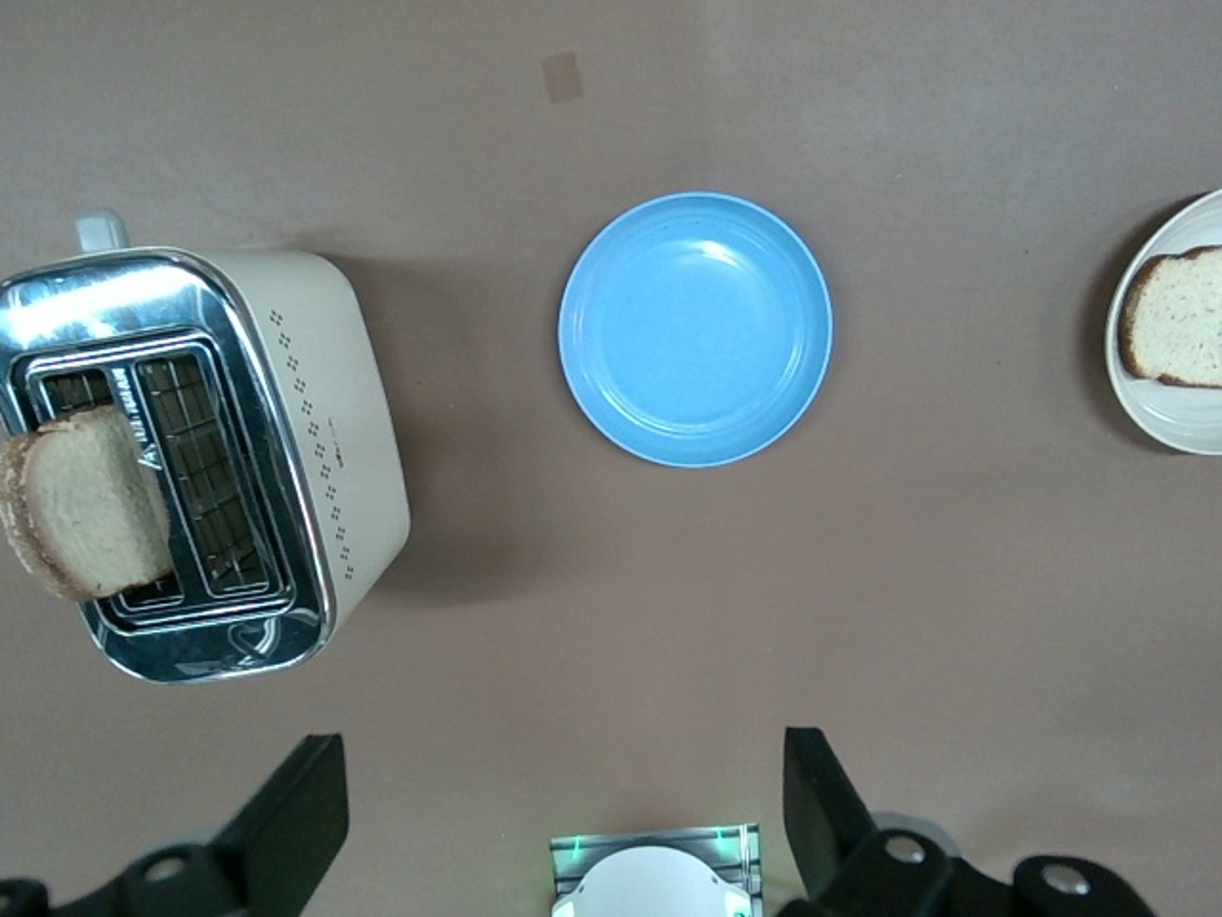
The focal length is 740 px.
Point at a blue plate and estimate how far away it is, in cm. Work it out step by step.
Position in the image: (697, 306)
Opposite edges: (695, 193), (695, 467)
Span in pixels = 467 − 193 = 274 px
True span ≈ 19.8 cm
Depth = focal length × true span ÷ span in pixels = 740 × 19.8 ÷ 274 = 53.5 cm
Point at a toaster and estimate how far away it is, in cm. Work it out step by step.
Position in the image: (231, 354)
Opposite edges: (147, 246), (268, 670)
Span in pixels = √((268 − 147)² + (670 − 246)²) = 441 px
True span ≈ 24.6 cm
Depth = focal length × true span ÷ span in pixels = 740 × 24.6 ÷ 441 = 41.3 cm
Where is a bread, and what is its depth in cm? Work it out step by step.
Position in the image: (83, 507)
Opposite edges: (49, 422), (114, 594)
Span in pixels = √((114 − 49)² + (594 − 422)²) = 184 px
True span ≈ 9.7 cm
Depth = focal length × true span ÷ span in pixels = 740 × 9.7 ÷ 184 = 39.0 cm
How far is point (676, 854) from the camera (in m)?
0.680
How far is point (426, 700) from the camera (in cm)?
65.0
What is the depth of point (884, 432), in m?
0.577
